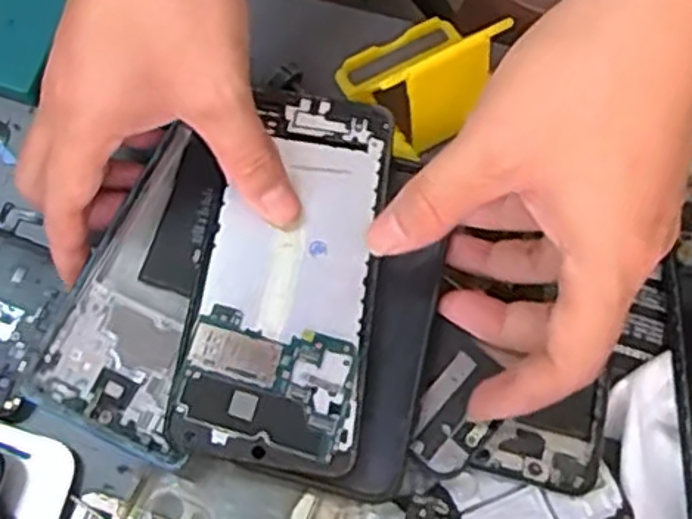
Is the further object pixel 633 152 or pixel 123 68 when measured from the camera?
pixel 123 68

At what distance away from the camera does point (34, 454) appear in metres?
0.360

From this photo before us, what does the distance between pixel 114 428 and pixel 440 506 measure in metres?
0.134

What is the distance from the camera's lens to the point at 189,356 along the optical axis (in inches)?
12.99

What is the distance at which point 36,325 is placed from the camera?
37.8 cm

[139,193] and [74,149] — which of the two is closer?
[74,149]

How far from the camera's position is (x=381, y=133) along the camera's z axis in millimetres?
376

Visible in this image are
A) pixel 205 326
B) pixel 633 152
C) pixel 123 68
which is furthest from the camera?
pixel 205 326

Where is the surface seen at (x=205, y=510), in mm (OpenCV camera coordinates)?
(-59, 102, 354)

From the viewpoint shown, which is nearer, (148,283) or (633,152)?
(633,152)

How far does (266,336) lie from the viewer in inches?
13.34

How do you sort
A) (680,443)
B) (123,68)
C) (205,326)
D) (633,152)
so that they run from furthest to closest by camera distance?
(680,443) → (205,326) → (123,68) → (633,152)

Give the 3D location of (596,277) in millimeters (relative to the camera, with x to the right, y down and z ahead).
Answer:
(81, 5, 281)

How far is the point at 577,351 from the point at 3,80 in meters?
0.297

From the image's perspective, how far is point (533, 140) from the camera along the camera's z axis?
0.887 feet

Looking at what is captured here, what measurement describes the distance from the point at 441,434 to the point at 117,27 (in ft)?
0.669

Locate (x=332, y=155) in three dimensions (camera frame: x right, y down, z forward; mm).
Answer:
(-6, -47, 368)

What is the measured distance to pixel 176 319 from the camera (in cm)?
35.8

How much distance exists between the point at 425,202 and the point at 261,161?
0.074 m

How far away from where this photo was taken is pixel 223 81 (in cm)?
29.8

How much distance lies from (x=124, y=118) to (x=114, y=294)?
0.086 meters

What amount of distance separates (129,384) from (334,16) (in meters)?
0.221

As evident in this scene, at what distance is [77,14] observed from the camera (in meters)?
0.293
